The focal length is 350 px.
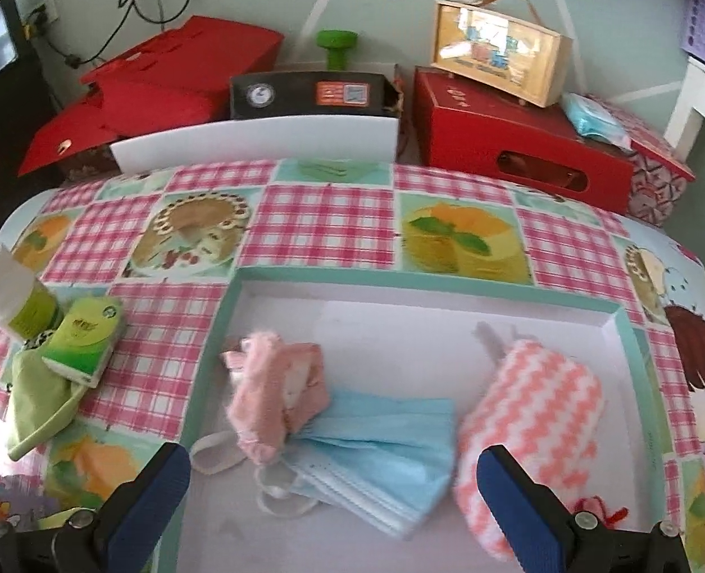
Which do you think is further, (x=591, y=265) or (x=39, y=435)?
(x=591, y=265)

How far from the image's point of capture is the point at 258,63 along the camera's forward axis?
439mm

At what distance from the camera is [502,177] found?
1.369ft

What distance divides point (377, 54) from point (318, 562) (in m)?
0.72

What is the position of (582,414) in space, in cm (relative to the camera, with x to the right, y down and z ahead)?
(12.9, 6.4, 15.0)

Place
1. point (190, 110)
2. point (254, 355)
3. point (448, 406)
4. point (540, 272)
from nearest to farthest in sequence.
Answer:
point (254, 355) < point (448, 406) < point (540, 272) < point (190, 110)

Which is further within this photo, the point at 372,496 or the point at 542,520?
the point at 372,496

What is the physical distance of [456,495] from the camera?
139mm

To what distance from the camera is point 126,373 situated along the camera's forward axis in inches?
8.01

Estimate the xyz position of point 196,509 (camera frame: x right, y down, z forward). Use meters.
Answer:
(-0.085, 0.119, 0.146)

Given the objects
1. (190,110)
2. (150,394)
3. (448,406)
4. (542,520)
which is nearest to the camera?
(542,520)

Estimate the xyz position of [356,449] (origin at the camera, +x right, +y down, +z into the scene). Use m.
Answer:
(0.003, 0.080, 0.158)

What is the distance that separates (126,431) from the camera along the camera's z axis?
6.94 inches

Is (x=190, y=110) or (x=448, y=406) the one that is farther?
(x=190, y=110)

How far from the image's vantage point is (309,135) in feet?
1.26

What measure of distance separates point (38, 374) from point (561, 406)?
341 mm

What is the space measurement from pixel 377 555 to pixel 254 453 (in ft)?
0.28

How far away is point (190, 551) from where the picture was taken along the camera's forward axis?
129 millimetres

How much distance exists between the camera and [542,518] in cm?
5.9

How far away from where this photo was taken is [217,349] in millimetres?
194

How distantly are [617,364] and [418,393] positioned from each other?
16.5 centimetres

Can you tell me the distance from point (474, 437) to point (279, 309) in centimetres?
14.9

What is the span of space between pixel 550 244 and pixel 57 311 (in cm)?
45.3
